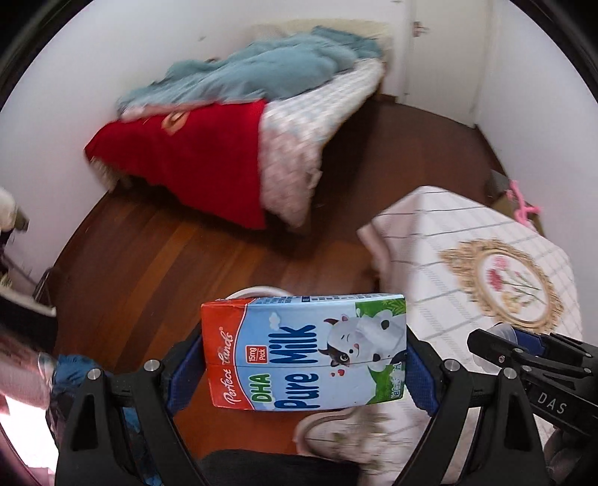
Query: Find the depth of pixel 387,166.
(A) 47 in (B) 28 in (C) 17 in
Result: (A)
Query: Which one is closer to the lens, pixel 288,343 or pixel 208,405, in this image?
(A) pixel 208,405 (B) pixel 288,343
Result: (B)
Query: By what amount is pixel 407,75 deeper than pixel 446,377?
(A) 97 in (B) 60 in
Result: (B)
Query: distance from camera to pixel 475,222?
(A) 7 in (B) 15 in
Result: (B)
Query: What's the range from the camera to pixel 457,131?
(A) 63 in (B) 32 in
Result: (A)
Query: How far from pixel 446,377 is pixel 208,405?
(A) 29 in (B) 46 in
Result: (A)
